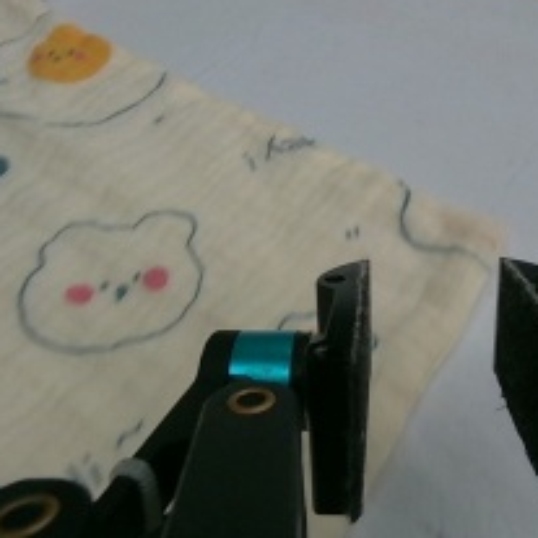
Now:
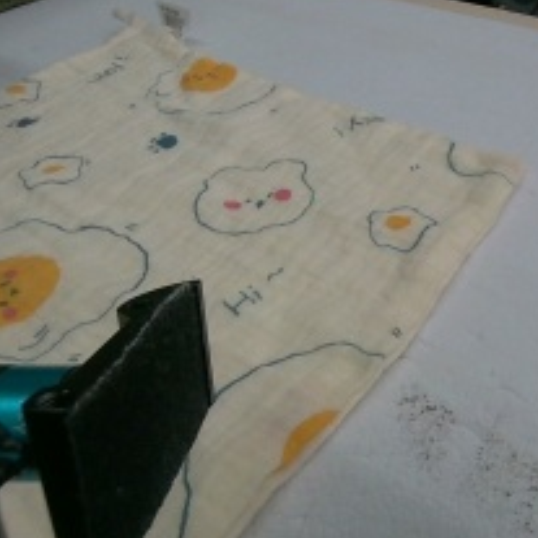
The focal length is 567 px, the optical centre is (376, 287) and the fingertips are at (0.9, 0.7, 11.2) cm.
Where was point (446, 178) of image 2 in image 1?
[396, 255]
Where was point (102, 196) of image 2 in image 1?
out of view
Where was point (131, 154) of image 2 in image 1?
out of view
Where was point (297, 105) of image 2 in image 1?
[194, 112]
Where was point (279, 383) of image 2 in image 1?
out of view
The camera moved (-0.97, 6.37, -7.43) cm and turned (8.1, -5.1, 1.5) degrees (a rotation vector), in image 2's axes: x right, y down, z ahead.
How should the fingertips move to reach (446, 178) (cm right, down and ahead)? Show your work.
In image 1: (396, 255)
Lens distortion: small
With the camera's turn undone = (396, 255) rotated by (-8.1, 5.1, -1.5) degrees = (447, 334)
Shift in y = 334 - 178 = 156 px
Pixels from centre = 334 - 287 = 47 px
Depth = (focal length * move down - pixels from centre * move ahead) / shift = (567 * 6.37 - 47 * (-7.43)) / 156 = (3611.79 - (-349.21)) / 156 = 3961 / 156 = 25.4 cm
Right of the camera = (x - centre x) * depth / focal length = (446 - 376) * 25.4 / 567 = 3.1 cm
Down from the camera = (y - centre y) * depth / focal length = (178 - 287) * 25.4 / 567 = -4.9 cm
Offset = (right, down, depth) - fingertips = (3.1, -4.9, 25.4) - (0.9, 0.7, 11.2) = (2.2, -5.6, 14.2) cm
If I closed now, would that point be between the fingertips? no
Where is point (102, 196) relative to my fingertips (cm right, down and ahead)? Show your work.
In image 1: out of view, so can't triangulate
Depth by eye ~ 25.1 cm
Right of the camera = (x - centre x) * depth / focal length = (102 - 376) * 25.1 / 567 = -12.1 cm
Down from the camera = (y - centre y) * depth / focal length = (196 - 287) * 25.1 / 567 = -4.0 cm
Offset = (right, down, depth) - fingertips = (-12.1, -4.0, 25.1) - (0.9, 0.7, 11.2) = (-13.0, -4.7, 13.9) cm
If I closed now, would that point be between the fingertips? no
